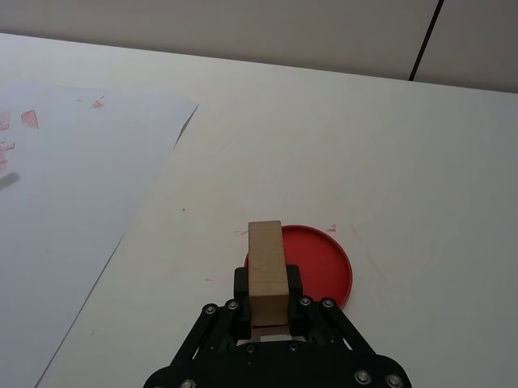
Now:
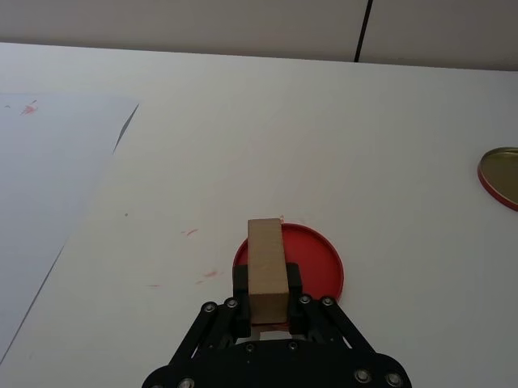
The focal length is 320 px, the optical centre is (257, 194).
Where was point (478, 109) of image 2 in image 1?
out of view
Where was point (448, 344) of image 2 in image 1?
out of view
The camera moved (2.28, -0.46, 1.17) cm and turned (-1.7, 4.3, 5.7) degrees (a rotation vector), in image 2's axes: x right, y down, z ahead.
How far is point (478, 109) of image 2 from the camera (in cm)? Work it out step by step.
Same point in image 1: out of view, so can't triangulate
Depth by eye ≈ 34.8 cm
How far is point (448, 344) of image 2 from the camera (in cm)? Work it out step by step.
Same point in image 1: out of view, so can't triangulate
Depth by eye ≈ 21.0 cm
